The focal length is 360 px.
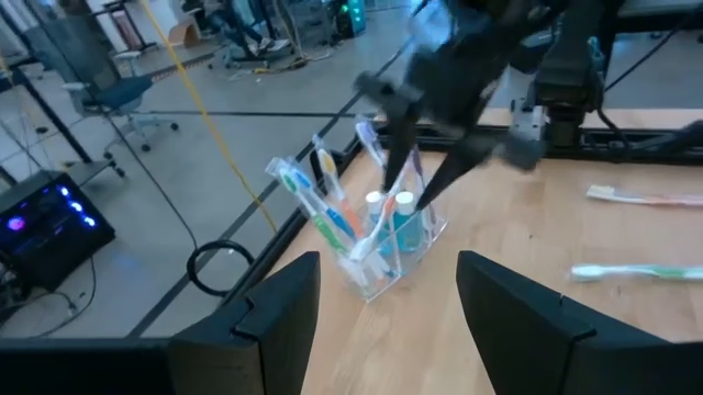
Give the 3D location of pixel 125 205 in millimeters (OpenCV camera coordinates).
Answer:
(-1626, 33, 2511)

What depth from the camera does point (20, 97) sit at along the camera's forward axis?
100.19 inches

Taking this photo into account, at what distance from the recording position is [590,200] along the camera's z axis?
500mm

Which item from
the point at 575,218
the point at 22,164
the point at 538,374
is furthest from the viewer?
the point at 22,164

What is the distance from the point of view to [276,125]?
3054mm

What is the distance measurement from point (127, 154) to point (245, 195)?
5.621 feet

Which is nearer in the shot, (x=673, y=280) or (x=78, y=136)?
(x=673, y=280)

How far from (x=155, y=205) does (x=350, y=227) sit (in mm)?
2419

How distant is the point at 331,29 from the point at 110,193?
3284 mm

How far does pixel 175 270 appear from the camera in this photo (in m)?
1.86

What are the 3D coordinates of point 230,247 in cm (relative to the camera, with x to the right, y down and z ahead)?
(-53.4, 19.9, 152.7)

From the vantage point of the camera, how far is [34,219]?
188.6 cm

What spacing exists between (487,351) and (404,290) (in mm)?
369

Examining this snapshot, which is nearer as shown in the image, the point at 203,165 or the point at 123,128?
the point at 203,165

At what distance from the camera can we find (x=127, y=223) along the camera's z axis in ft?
7.61

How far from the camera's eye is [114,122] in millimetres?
3485

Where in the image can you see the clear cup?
(385, 258)

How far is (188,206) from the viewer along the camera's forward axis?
2326 mm
